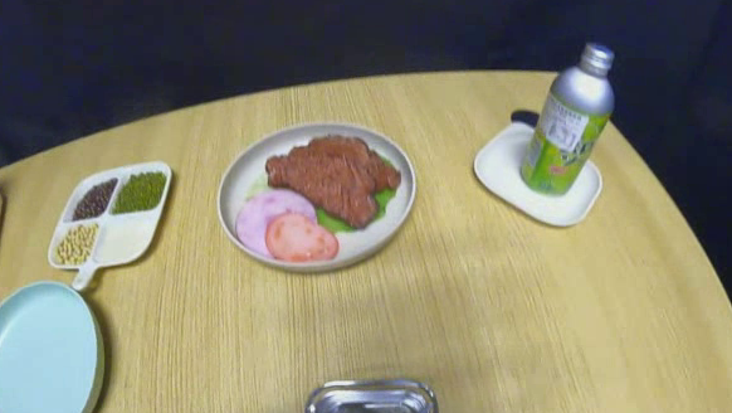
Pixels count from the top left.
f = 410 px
Input: Where in the image can you see a white coaster? If something is missing from the image, reply "none".
Output: column 515, row 175
Input: depth from camera for the surface at column 121, row 176
Output: approximately 486 millimetres
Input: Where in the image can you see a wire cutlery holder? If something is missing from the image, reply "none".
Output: none
